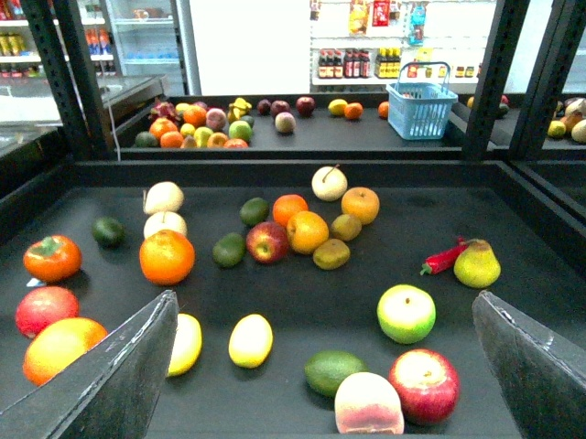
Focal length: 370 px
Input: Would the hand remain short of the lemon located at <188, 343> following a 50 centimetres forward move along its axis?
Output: No
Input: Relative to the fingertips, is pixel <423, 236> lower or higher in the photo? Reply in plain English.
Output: In the photo, pixel <423, 236> appears higher than the fingertips.
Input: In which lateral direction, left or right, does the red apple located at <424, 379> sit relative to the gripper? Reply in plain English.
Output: With respect to the fingers, the red apple located at <424, 379> is located on the right.
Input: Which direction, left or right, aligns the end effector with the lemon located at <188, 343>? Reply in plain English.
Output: To reach the lemon located at <188, 343>, the hand has to go left.
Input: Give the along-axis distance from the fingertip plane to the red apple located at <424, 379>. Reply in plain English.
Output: In the pointing direction, the distance still to close between the jaws and the red apple located at <424, 379> is 20.1 centimetres.
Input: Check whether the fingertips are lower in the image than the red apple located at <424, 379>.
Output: No.
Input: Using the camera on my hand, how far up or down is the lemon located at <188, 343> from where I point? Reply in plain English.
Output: To bring the jaws onto the lemon located at <188, 343> vertically in the wrist view, the gripper should travel 32.1 centimetres down.
